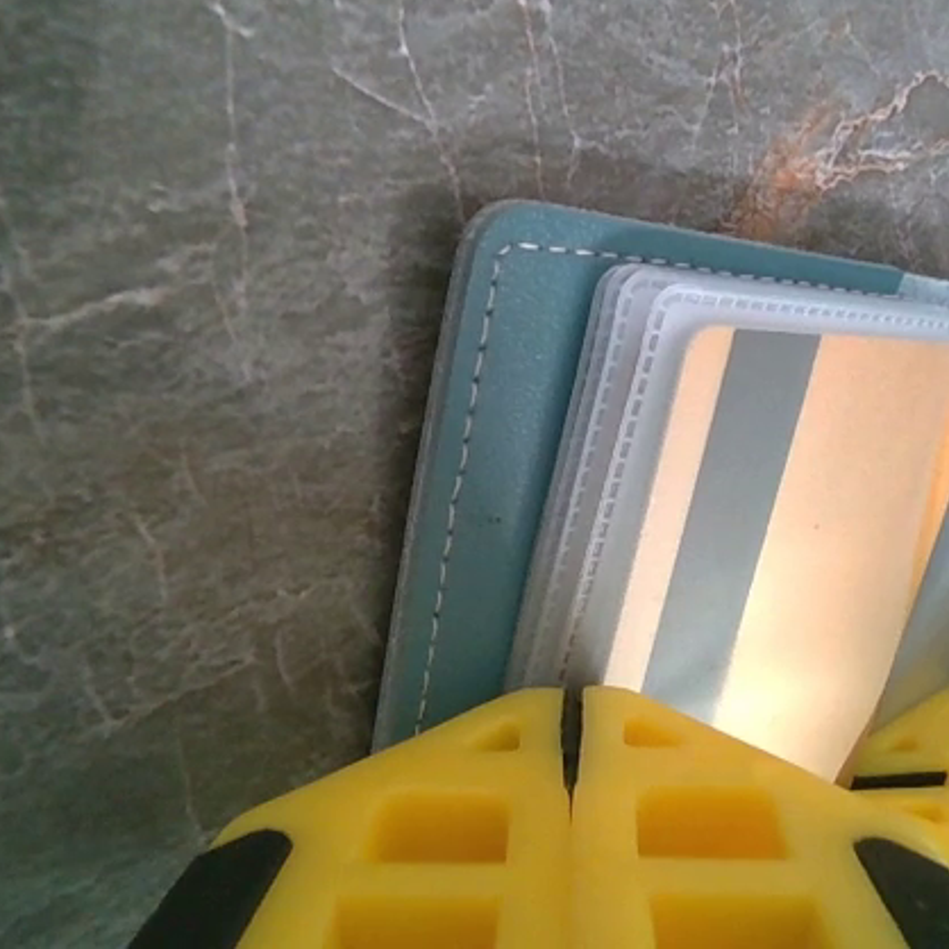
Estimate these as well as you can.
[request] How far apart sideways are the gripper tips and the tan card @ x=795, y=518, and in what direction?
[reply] right 3 centimeters
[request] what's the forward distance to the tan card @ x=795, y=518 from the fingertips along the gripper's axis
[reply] roughly 2 centimeters
